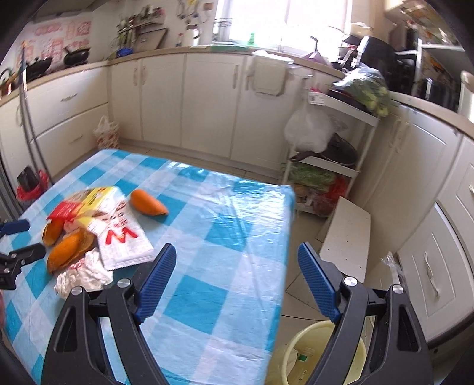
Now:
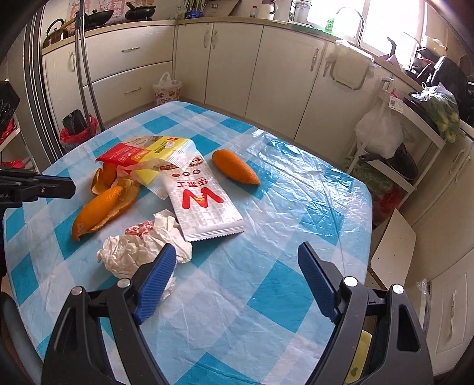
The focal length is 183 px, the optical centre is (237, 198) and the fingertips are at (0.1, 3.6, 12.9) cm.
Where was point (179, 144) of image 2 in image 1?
[106, 193]
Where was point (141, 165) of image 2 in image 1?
[80, 216]
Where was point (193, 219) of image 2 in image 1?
[112, 252]
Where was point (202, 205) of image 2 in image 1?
[121, 241]
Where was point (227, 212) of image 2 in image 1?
[140, 244]
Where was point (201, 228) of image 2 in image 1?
[117, 259]
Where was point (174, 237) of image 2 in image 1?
[98, 267]
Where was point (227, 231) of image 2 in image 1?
[138, 260]
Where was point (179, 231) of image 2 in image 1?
[101, 262]
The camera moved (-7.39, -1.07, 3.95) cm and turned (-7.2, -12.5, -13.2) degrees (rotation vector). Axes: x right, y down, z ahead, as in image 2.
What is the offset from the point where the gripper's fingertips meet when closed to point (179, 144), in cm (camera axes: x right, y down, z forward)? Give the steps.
In image 1: (106, 193)
Lens distortion: too large to triangulate
Estimated depth ≈ 24.1 cm
Right of the camera ≈ -8.2 cm
Down from the camera ≈ -7.7 cm
From the fingertips = (right, down, depth) - fingertips = (-8.2, -7.7, 24.1) - (0.1, 3.6, 12.9) = (-8.3, -11.3, 11.2) cm
Is that point where the fingertips would close? no
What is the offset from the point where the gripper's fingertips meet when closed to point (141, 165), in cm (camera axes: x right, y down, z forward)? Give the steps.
In image 1: (80, 216)
Lens distortion: too large to triangulate
Estimated depth ≈ 19.0 cm
Right of the camera ≈ -11.2 cm
Down from the camera ≈ -3.9 cm
From the fingertips = (right, down, depth) - fingertips = (-11.2, -3.9, 19.0) - (0.1, 3.6, 12.9) = (-11.3, -7.5, 6.1) cm
Is that point where the fingertips would close? no
